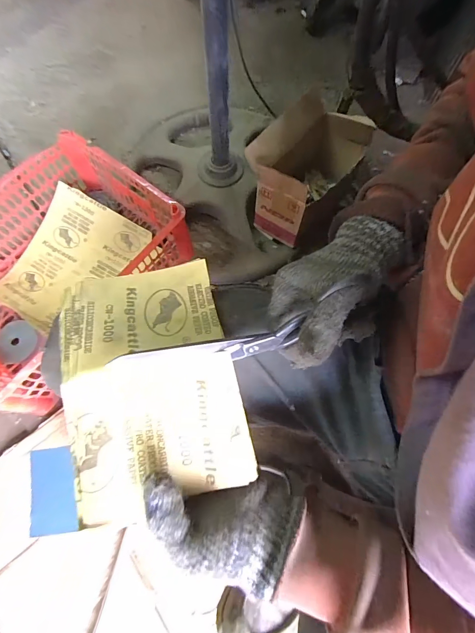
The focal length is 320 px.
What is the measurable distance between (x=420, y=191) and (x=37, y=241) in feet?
2.244

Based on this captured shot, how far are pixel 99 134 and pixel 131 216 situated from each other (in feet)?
0.953

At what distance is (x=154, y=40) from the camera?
89.4 centimetres

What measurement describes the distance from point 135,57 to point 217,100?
0.544m

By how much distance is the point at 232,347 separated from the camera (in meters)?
0.301

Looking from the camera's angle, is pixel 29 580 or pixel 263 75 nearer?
pixel 29 580

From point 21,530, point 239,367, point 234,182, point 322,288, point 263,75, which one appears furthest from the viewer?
point 263,75

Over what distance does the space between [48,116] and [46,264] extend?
43.3 cm

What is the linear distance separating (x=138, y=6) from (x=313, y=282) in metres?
1.121

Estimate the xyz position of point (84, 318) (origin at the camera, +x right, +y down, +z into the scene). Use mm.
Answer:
(-150, 2, 308)

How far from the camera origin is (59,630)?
46.5 cm

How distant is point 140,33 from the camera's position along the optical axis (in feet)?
2.883

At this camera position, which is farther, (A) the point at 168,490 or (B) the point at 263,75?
(B) the point at 263,75

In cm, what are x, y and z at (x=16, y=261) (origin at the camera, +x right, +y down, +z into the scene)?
(-46.0, -11.4, 64.9)

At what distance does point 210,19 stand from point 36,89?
2.136 ft

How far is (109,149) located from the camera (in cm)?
79.1

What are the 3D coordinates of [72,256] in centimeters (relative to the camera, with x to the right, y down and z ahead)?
(-34.3, -12.4, 65.1)

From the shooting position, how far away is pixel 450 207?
0.220m

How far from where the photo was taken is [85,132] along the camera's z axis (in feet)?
2.583

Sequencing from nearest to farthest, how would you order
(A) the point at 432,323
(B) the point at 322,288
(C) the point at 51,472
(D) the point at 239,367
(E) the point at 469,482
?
(E) the point at 469,482 → (A) the point at 432,323 → (B) the point at 322,288 → (D) the point at 239,367 → (C) the point at 51,472

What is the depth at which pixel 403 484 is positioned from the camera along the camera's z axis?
0.775 feet

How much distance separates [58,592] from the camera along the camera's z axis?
47.9 centimetres

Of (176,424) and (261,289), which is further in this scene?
(261,289)
